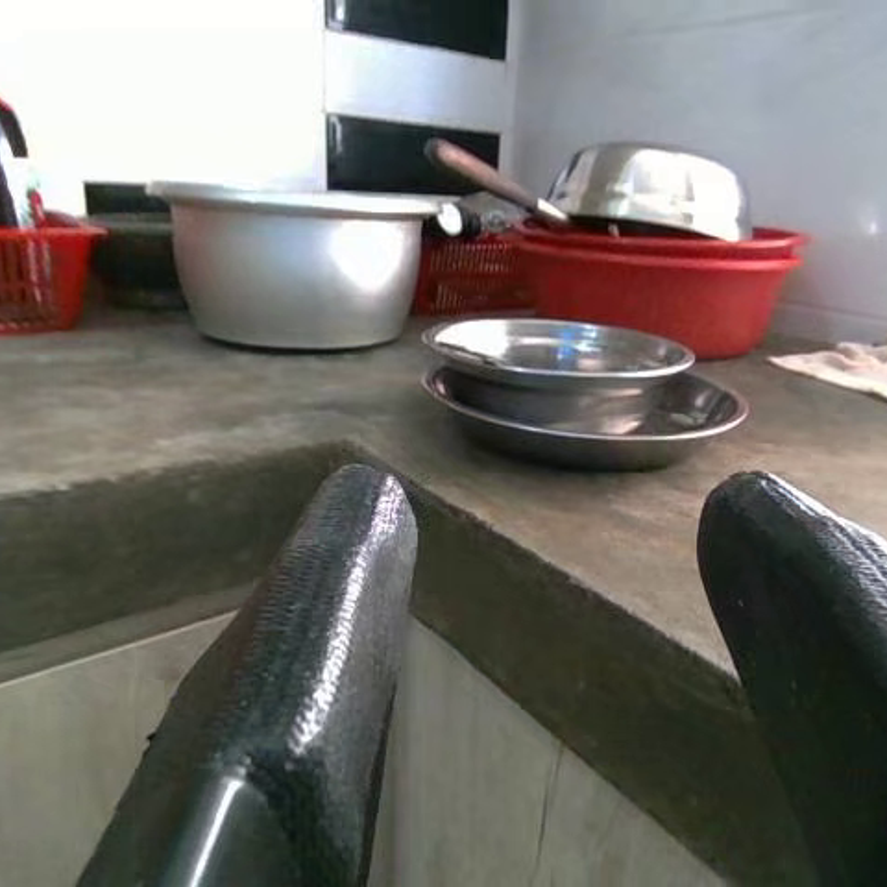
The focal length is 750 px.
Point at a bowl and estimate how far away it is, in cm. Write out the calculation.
Position in the image: (627, 183)
Edges: (560, 173), (744, 200)
Size in pixels = √((744 - 560)² + (200 - 173)²) = 186 px
Actual size ≈ 16.9 cm
Distance from the camera = focal length · actual size / size in pixels = 750 · 16.9 / 186 = 68.1 cm
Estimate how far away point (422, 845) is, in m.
0.50
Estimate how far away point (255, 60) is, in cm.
87.6
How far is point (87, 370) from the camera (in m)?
0.53
